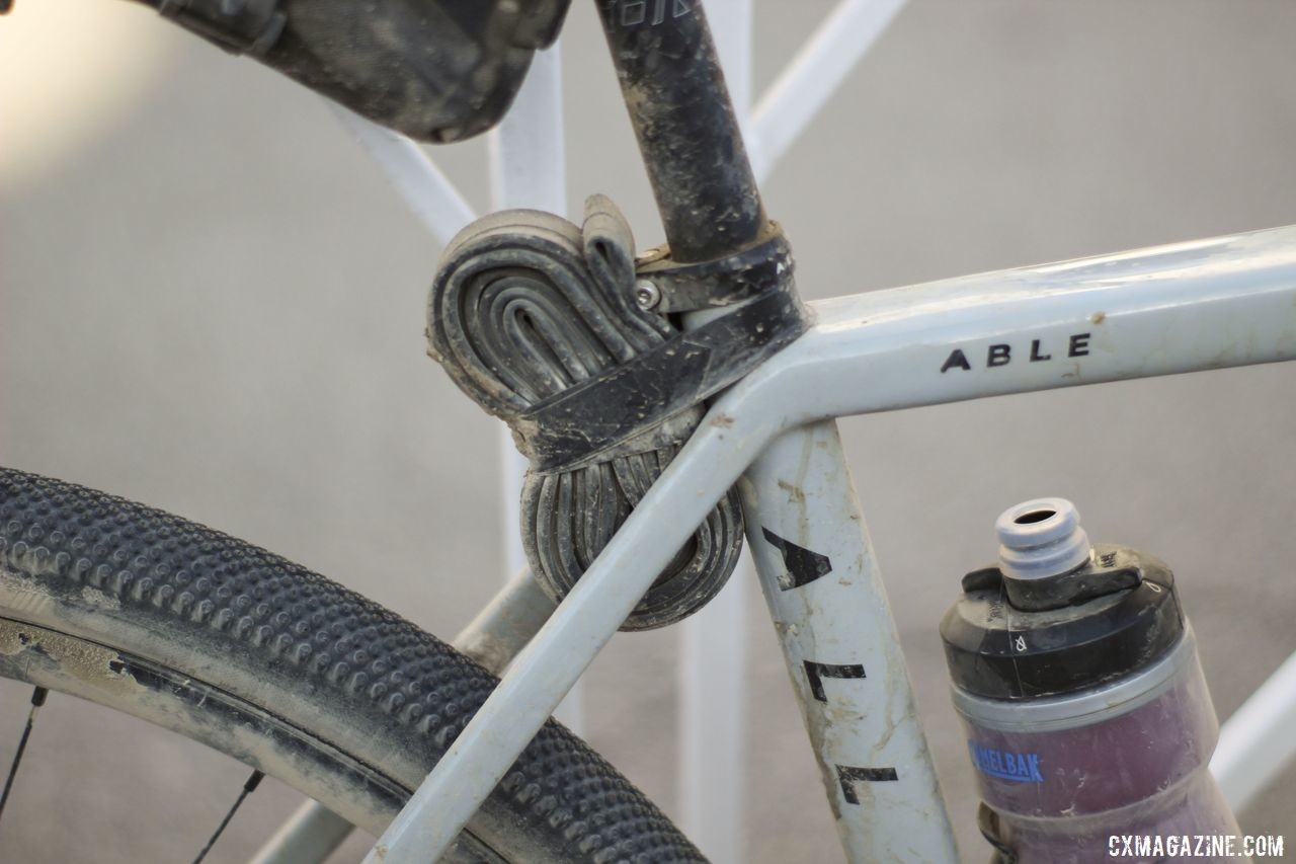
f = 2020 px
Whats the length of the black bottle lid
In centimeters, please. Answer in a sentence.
Physically, the black bottle lid is about 6.5 cm in length.
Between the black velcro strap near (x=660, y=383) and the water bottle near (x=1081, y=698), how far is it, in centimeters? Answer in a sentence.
The direct distance between the water bottle near (x=1081, y=698) and the black velcro strap near (x=660, y=383) works out to 14.4 cm.
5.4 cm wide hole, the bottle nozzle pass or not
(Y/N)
Y
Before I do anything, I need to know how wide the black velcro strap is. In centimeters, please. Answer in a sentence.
In reality, the black velcro strap is 1.8 cm wide.
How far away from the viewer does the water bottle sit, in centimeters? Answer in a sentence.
In this image, the depth of the water bottle is roughly 54.9 cm.
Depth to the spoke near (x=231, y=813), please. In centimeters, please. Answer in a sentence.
The camera sees the spoke near (x=231, y=813) at a depth of 62.0 cm.
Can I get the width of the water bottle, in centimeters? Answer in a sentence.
Width-wise, the water bottle comes in at 6.7 cm.
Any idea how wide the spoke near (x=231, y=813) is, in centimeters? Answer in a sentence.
Measured across, the spoke near (x=231, y=813) comes to 0.2 cm.
